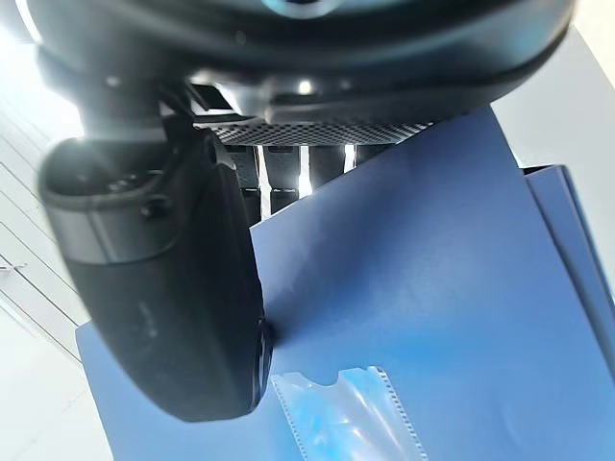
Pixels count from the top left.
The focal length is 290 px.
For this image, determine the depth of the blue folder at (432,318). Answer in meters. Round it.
0.08 meters.
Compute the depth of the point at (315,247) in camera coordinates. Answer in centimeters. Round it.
9 centimeters.
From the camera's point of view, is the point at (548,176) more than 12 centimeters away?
No.
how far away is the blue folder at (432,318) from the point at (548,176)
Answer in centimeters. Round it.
5 centimeters.
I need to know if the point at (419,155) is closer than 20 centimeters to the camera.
Yes.
